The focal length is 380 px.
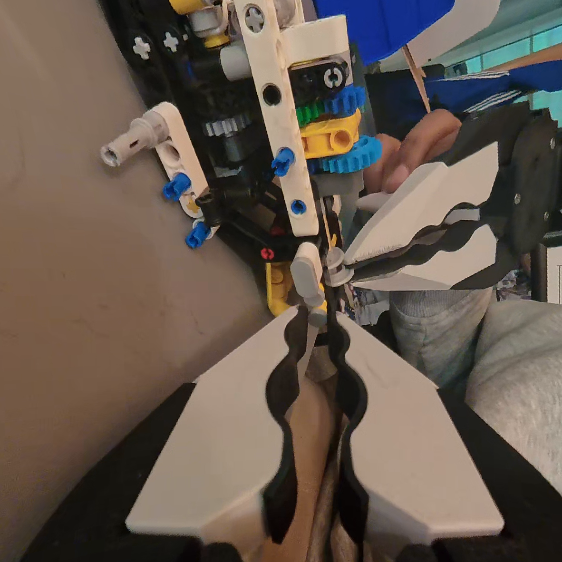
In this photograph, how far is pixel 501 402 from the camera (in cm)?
24.5

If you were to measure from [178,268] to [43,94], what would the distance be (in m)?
0.05

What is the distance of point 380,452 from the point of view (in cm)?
7.0

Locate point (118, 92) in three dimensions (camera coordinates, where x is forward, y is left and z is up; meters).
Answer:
(0.126, 0.044, 0.050)

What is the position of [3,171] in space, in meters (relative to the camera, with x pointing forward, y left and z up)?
(0.091, 0.055, 0.020)

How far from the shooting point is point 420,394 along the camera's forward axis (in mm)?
85

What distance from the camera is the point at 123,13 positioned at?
0.402 ft

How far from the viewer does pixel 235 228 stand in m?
0.15

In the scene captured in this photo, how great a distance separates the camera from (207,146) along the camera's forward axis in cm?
13.7

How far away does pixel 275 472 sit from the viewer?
0.07 m

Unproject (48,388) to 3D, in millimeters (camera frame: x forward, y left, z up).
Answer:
(84, 48, -24)

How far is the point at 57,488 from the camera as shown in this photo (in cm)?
7.9

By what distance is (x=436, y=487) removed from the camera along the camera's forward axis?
62 millimetres
